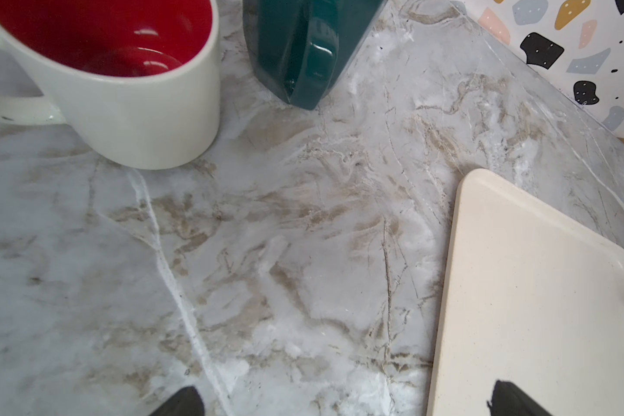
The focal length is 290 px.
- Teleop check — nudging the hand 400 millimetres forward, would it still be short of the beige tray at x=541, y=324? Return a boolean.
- false
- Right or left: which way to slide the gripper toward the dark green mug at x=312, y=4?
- left
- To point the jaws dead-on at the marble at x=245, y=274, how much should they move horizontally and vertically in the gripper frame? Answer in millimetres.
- left by 68 millimetres / down by 22 millimetres
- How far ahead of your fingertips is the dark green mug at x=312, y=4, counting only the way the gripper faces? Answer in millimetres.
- around 109 millimetres
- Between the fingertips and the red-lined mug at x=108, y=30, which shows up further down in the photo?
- the fingertips
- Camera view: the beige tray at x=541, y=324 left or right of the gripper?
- right
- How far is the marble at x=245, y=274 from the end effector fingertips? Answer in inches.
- around 4.8 inches
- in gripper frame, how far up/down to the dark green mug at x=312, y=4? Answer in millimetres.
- up by 117 millimetres
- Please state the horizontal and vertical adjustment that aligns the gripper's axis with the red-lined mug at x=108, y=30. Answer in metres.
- left by 0.136 metres / up by 0.110 metres
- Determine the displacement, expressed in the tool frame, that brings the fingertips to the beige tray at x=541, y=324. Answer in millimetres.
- right by 185 millimetres / down by 111 millimetres / forward by 152 millimetres
